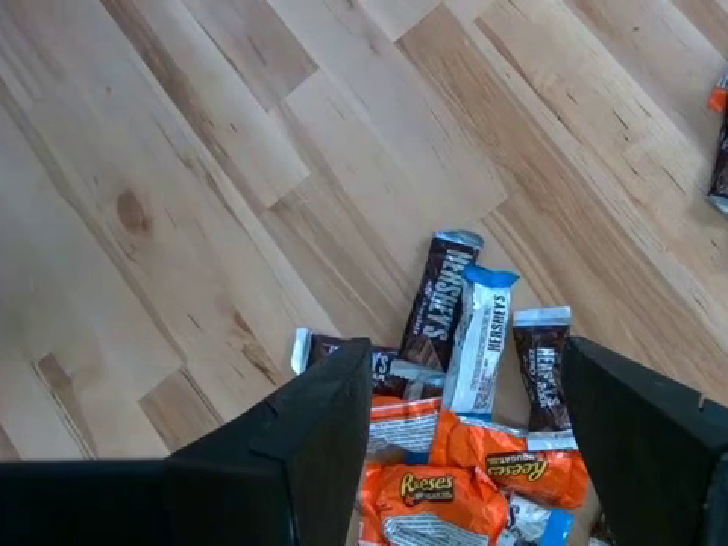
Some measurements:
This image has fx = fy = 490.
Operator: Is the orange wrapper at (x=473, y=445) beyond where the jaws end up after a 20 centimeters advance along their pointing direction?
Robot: nope
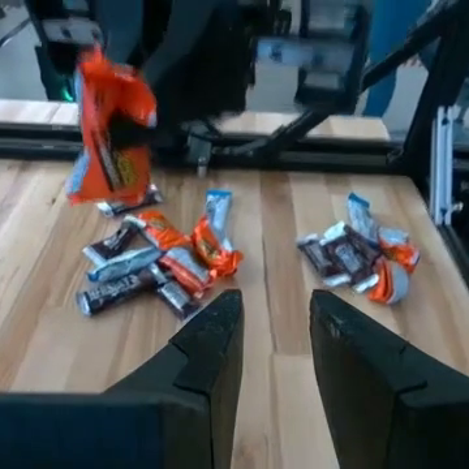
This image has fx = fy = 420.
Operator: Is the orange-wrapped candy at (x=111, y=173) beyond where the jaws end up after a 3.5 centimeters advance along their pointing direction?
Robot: yep
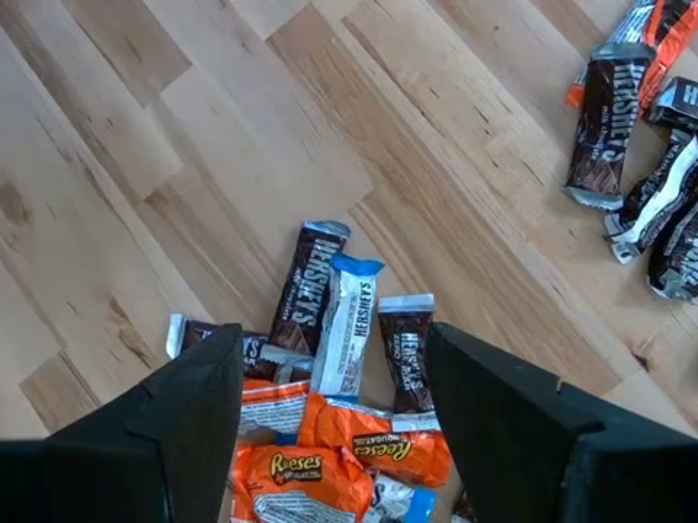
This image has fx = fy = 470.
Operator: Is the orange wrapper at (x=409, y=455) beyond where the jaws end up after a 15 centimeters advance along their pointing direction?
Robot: nope
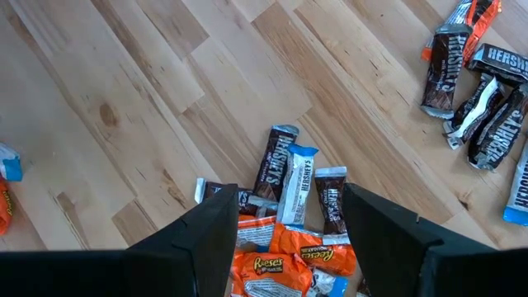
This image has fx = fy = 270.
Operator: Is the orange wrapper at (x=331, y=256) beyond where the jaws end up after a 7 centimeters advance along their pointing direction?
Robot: yep
